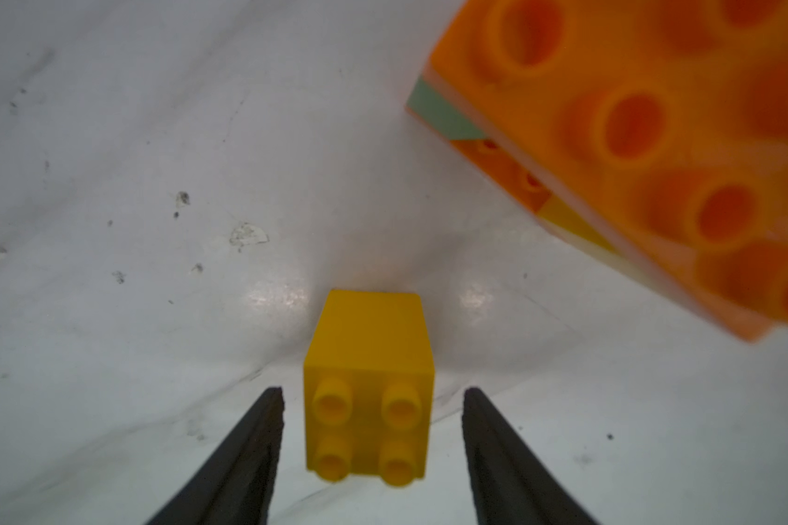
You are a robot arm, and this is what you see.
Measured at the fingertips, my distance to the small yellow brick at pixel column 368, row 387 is 0.028 meters.
